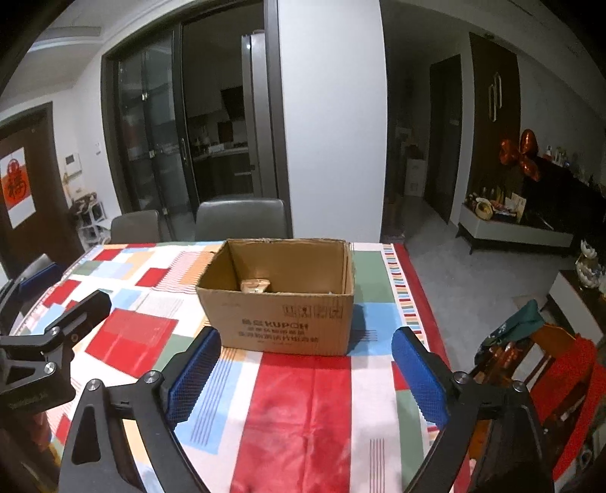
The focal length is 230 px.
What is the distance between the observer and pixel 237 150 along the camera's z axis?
3.018 m

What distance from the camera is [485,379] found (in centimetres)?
34.5

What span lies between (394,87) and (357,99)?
269.2cm

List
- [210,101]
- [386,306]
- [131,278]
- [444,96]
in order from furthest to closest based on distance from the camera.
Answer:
1. [210,101]
2. [444,96]
3. [131,278]
4. [386,306]

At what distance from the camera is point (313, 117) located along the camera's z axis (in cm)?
114.9

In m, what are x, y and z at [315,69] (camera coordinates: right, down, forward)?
(0.051, -1.062, 0.977)

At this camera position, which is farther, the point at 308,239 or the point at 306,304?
the point at 308,239

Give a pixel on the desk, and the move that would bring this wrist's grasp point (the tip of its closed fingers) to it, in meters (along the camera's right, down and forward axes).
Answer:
(295, 417), offset (-0.017, 0.197, 0.163)

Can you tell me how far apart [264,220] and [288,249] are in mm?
384

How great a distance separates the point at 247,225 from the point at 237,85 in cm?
319.8

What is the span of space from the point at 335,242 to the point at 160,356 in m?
0.416

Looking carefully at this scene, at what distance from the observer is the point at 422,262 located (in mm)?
1855

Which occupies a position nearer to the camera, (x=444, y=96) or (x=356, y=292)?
(x=356, y=292)

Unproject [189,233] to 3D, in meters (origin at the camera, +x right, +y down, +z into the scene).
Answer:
(-1.001, -0.240, 1.821)

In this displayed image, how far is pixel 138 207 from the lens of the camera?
1.686m

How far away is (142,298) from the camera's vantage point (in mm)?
527

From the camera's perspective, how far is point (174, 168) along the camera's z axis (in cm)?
148.3

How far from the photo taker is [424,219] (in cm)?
258.7
